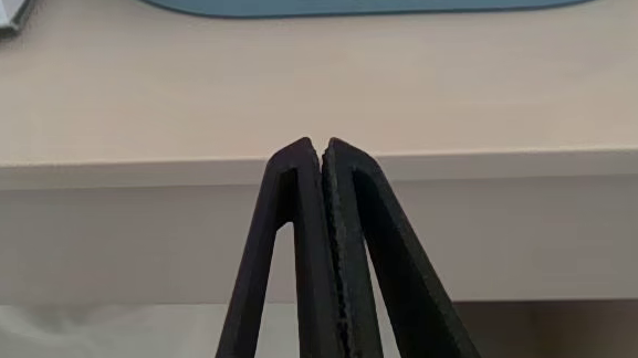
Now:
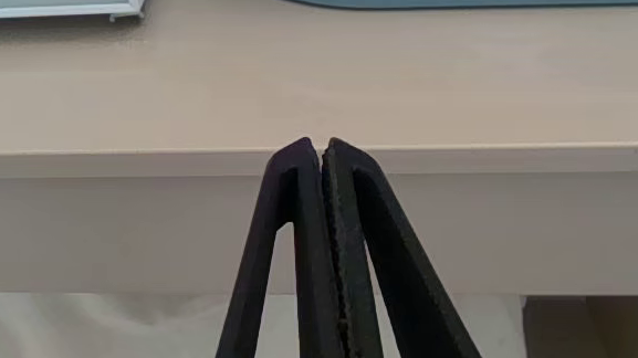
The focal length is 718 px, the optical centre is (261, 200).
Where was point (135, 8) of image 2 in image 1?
[5, 20]
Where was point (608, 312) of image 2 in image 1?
[542, 310]
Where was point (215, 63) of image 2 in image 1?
[83, 75]
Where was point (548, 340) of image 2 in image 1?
[485, 340]
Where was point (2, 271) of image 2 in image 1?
out of view
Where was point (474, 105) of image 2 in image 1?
[328, 114]
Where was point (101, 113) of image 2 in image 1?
out of view
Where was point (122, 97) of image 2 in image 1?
out of view
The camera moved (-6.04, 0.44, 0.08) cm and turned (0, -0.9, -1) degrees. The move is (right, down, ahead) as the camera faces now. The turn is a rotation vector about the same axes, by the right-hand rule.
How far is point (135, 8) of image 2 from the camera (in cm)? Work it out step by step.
In image 1: (5, 20)
Lens distortion: small
Corrected for the turn = (5, 20) rotated by (0, 0.9, 1) degrees = (21, 17)
Shift in x = 21 − 135 = -114 px
Pixels from centre = 21 − 261 = -240 px
Depth = (focal length × move right − pixels from centre × move ahead) ÷ shift = (718 × (-6.04) − (-240) × 0.08) ÷ (-114) = (-4336.72 − (-19.2)) ÷ (-114) = -4317.52 ÷ (-114) = 37.9 cm
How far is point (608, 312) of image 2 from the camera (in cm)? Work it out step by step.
In image 1: (542, 310)
Lens distortion: small
Corrected for the turn = (542, 310) rotated by (0, 0.9, 1) degrees = (553, 316)
Shift in x = 553 − 608 = -55 px
Pixels from centre = 553 − 261 = 292 px
Depth = (focal length × move right − pixels from centre × move ahead) ÷ shift = (718 × (-6.04) − 292 × 0.08) ÷ (-55) = (-4336.72 − 23.36) ÷ (-55) = -4360.08 ÷ (-55) = 79.3 cm
